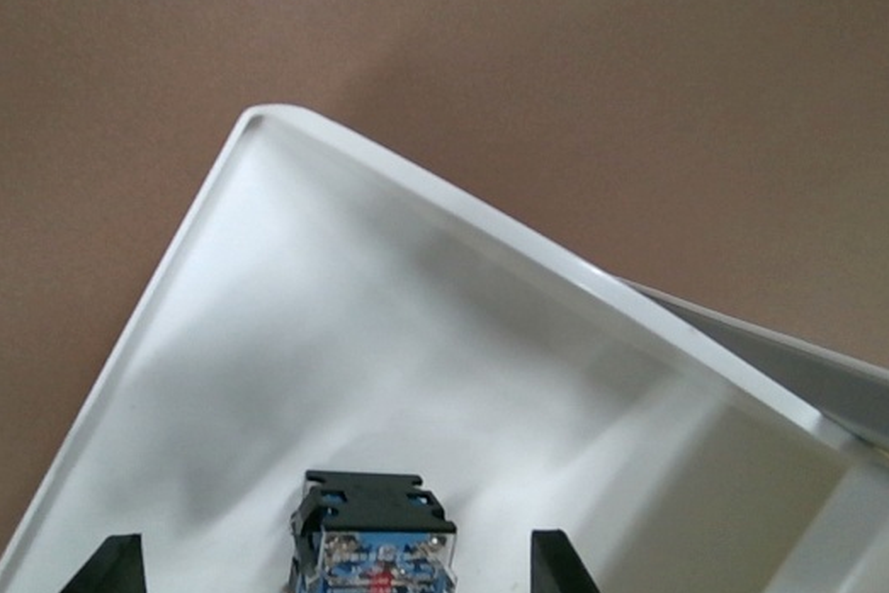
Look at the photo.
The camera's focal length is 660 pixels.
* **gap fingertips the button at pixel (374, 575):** 1.4 cm
